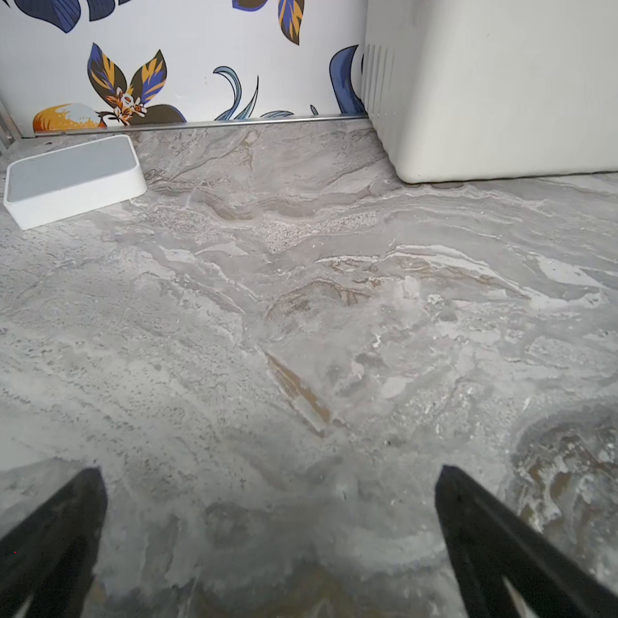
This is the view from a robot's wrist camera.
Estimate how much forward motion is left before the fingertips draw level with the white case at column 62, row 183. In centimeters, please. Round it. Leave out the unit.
22

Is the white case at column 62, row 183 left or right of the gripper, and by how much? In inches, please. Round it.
7 to the left

